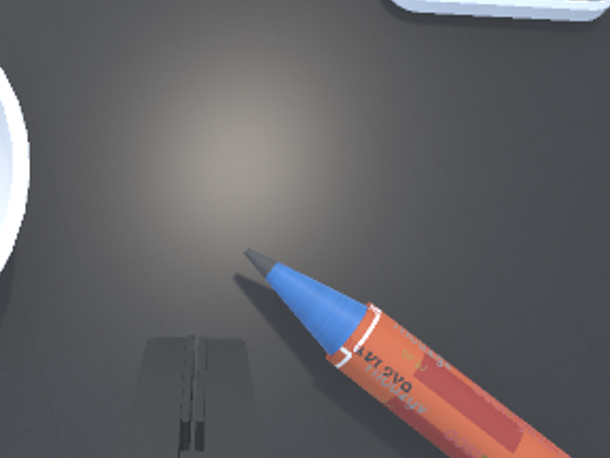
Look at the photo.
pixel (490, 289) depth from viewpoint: 16.6 cm
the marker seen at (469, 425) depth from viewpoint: 13.8 cm
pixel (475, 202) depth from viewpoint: 17.2 cm
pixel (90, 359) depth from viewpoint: 13.6 cm
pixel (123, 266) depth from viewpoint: 14.4 cm
